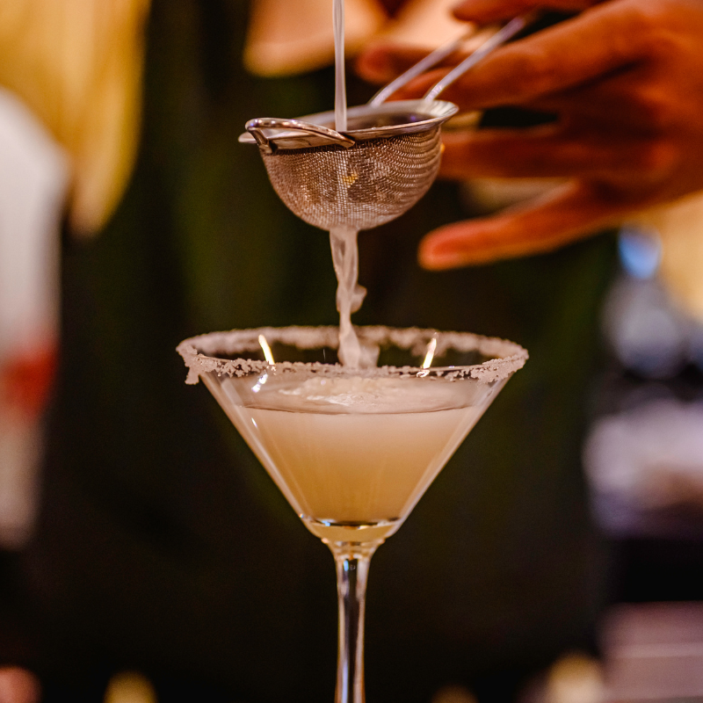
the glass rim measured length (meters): 0.12
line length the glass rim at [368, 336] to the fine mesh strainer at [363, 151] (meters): 0.08
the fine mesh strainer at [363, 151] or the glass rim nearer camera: fine mesh strainer
